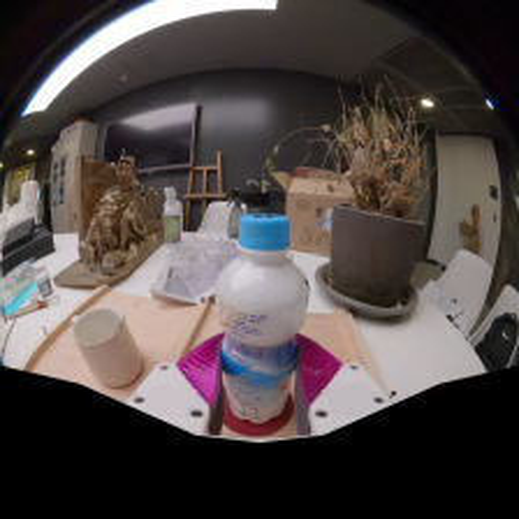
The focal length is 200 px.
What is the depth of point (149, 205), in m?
0.768
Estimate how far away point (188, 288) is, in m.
0.436
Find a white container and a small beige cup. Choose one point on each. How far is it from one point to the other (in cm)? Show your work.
White container: pixel (262, 297), depth ≈ 9.5 cm
Small beige cup: pixel (114, 360), depth ≈ 16.4 cm
Gap in the image plane ≈ 19.8 cm
Depth gap = 16.4 - 9.5 = 6.9 cm
Distance = sqrt(gap in the image plane^2 + depth gap^2) = sqrt(19.8^2 + 6.9^2) = 21.0 cm
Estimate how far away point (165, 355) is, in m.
0.248
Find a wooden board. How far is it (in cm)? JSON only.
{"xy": [158, 327], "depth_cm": 30.6}
